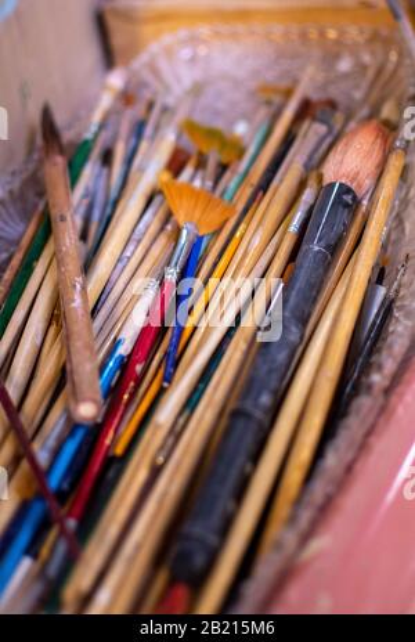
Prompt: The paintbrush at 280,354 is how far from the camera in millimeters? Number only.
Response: 411

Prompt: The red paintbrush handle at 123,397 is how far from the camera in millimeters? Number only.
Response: 423

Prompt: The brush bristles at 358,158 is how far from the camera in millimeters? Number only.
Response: 465

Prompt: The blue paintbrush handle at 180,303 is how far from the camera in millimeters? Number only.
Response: 450

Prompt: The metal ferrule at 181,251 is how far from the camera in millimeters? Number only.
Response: 469

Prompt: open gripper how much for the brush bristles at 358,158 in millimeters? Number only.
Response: 23

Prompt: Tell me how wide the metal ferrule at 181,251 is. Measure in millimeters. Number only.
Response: 7

